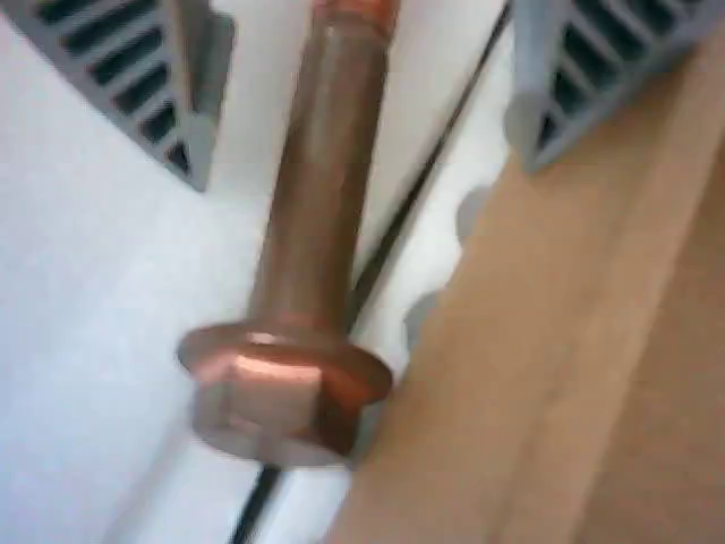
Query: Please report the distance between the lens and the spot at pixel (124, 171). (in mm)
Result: Approximately 119 millimetres.
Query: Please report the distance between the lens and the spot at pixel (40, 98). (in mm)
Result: Approximately 117 millimetres.
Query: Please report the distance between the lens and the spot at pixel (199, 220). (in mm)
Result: Approximately 120 millimetres.
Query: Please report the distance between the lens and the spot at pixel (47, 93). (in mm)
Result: Approximately 117 millimetres.
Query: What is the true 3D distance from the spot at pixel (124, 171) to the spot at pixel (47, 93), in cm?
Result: It's about 2.4 centimetres.
